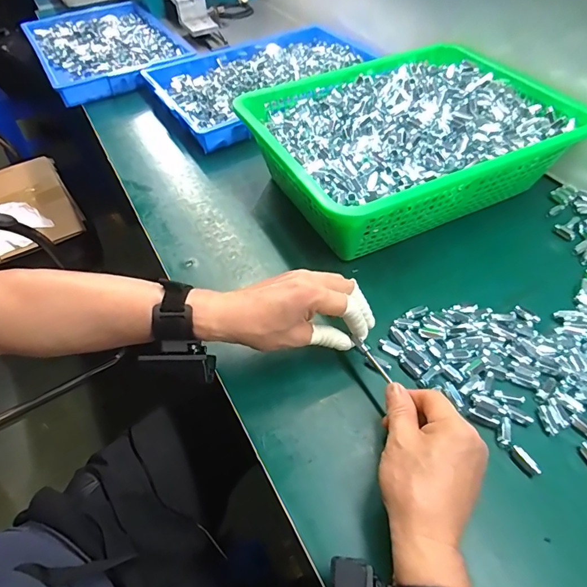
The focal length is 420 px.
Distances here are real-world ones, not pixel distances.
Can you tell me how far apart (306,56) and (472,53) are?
349 millimetres

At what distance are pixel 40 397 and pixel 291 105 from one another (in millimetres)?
1128

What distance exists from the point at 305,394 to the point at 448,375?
0.478 feet

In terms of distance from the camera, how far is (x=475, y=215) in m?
0.583

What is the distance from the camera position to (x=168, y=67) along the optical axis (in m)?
0.856

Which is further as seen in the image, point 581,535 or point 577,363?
point 577,363

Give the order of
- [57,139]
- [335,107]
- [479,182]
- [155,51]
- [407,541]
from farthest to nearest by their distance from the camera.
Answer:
[57,139]
[155,51]
[335,107]
[479,182]
[407,541]

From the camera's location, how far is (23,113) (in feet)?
5.221

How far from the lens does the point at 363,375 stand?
1.423 feet

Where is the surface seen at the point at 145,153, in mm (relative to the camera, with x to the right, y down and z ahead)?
(-254, -238, 716)

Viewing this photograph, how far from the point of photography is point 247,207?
61.2 centimetres

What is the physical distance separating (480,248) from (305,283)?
28.9 centimetres

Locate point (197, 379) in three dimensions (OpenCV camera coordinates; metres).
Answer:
(-0.311, 0.277, 1.326)

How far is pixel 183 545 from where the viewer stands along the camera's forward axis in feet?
1.613

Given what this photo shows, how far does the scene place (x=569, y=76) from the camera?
0.589 metres

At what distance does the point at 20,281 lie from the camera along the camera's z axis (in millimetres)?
354

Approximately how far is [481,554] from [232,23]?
1.163m

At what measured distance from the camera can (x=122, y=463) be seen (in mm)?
526

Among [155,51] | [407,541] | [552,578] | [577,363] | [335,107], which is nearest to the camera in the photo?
[407,541]

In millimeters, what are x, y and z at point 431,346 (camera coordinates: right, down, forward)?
(147, 57, 442)

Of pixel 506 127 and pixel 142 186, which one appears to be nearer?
pixel 506 127

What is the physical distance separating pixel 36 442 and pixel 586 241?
4.654 ft

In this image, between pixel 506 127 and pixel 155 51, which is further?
pixel 155 51
